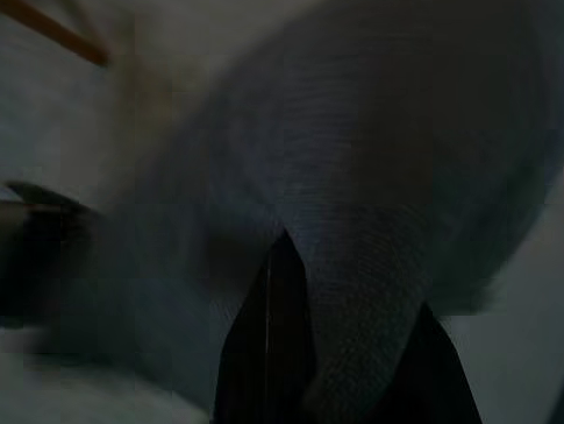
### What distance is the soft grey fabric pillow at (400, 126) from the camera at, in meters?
0.084

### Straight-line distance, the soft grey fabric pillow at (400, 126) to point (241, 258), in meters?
0.045

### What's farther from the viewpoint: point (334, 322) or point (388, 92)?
point (388, 92)

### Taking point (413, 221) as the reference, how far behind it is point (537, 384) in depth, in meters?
0.447

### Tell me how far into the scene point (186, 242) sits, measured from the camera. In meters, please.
0.119

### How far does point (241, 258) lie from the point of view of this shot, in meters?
0.106

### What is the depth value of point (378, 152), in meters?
0.079

